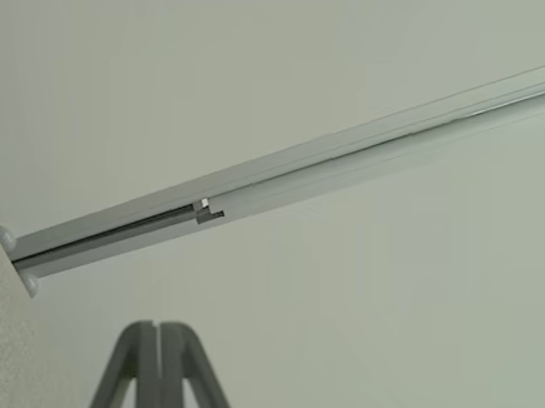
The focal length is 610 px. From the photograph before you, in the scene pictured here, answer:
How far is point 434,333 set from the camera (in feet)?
2.91

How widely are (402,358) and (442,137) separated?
31.9 cm

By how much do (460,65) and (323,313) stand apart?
0.34 m

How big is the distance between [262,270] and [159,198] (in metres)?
0.17

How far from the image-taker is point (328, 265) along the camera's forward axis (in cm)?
82.6

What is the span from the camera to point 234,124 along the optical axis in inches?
28.98

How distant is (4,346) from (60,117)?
0.41 metres

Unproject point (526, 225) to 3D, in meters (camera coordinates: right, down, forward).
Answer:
(0.321, 0.032, 0.843)

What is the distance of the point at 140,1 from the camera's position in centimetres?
66.4

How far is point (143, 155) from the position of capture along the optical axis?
0.73 metres

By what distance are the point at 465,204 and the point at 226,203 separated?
0.984 ft

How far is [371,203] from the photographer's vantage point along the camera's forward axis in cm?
80.5

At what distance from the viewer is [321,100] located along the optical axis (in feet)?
2.44

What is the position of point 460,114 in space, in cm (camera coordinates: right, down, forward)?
(21.4, -10.1, 77.7)

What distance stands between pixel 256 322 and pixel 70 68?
0.41m

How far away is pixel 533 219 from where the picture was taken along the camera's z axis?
2.762ft

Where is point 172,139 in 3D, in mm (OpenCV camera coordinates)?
(-118, -75, 728)

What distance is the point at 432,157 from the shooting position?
0.79 m
